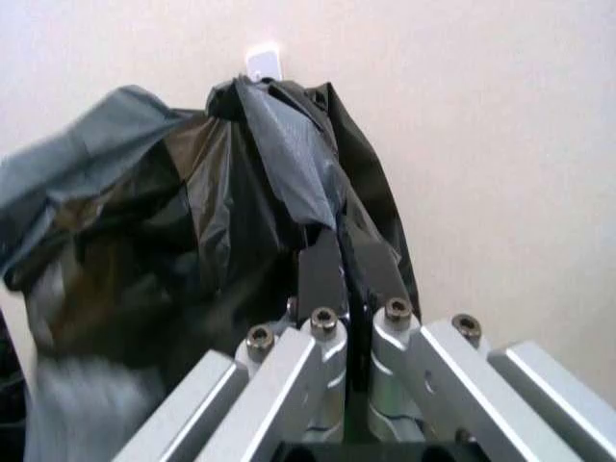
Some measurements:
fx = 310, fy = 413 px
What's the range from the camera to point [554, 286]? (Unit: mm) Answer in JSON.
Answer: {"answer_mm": 461}
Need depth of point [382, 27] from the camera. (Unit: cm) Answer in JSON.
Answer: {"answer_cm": 43.4}
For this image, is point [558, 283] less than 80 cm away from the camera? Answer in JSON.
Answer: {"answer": true}
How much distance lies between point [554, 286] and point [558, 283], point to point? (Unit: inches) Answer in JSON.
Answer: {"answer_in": 0.2}
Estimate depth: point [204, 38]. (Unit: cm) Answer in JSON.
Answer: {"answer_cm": 47.9}
